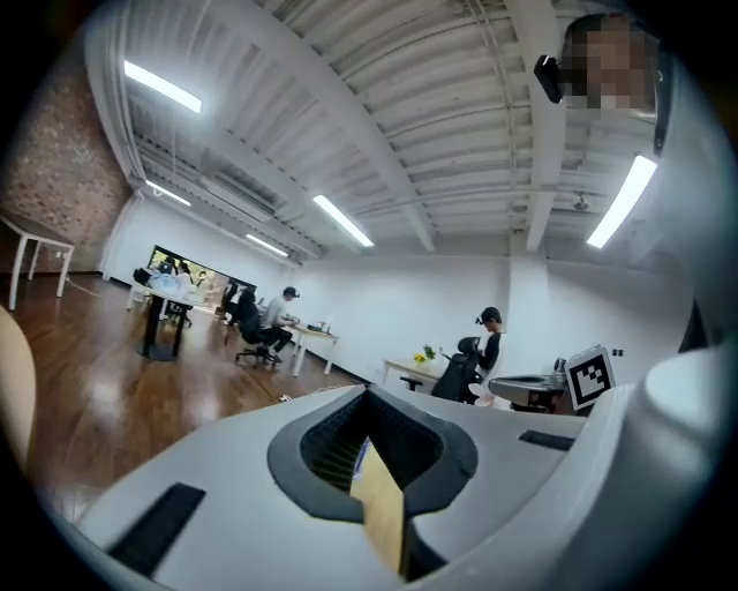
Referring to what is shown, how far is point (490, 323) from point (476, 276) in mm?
1227

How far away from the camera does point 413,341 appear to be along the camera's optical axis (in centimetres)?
278.2

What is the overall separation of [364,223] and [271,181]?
1.763 m

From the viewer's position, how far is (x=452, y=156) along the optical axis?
4.790 ft

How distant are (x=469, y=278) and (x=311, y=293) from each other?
376.1 centimetres

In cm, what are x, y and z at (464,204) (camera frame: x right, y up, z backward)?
(129.9, 121.0, -205.6)

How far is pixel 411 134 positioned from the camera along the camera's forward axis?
1.361 meters

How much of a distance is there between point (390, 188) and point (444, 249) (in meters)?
1.483

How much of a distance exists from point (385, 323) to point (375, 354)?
60.6 centimetres

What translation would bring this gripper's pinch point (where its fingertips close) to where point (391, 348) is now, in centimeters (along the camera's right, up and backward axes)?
(39.4, -89.5, -285.5)

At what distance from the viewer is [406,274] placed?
3.199m

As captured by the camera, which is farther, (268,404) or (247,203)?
(247,203)

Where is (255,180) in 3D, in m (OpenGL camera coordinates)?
(-2.019, 2.027, -2.485)

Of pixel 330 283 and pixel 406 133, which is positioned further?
pixel 330 283

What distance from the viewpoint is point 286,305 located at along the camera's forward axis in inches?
102.79

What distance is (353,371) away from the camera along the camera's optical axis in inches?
128.60

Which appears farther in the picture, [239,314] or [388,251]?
[388,251]

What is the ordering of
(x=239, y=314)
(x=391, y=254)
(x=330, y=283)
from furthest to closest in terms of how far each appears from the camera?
1. (x=330, y=283)
2. (x=391, y=254)
3. (x=239, y=314)

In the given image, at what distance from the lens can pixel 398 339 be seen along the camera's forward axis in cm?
293.3

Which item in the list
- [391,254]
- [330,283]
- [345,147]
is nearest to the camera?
[345,147]

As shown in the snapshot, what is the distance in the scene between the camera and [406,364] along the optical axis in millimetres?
1929

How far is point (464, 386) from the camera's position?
118.7cm

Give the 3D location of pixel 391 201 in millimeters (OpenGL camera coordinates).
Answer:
(347, 1396, -2447)

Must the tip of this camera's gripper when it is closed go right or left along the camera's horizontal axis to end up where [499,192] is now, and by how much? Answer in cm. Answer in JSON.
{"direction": "right", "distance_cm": 122.1}

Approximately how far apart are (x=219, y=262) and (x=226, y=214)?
4.458ft

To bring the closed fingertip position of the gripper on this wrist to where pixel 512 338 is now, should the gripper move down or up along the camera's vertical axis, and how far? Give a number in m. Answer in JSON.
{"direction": "down", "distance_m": 0.534}

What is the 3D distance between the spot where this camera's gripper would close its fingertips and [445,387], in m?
1.592
